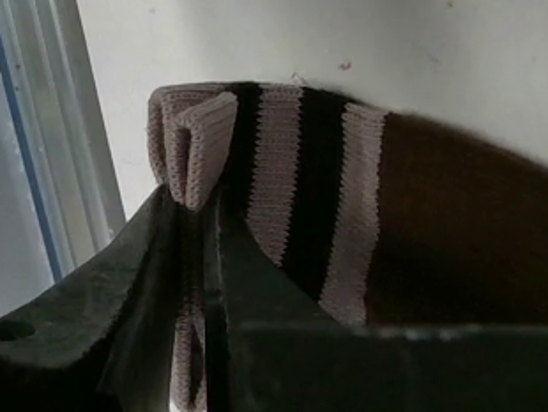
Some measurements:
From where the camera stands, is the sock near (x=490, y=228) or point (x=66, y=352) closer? Point (x=66, y=352)
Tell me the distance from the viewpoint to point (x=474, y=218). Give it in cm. 12.5 cm
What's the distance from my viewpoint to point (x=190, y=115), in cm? 12.8 cm
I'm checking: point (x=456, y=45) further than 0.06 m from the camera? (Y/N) Y
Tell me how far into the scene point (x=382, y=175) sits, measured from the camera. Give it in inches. 5.4 in
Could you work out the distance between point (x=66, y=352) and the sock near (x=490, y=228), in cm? 8.1 cm
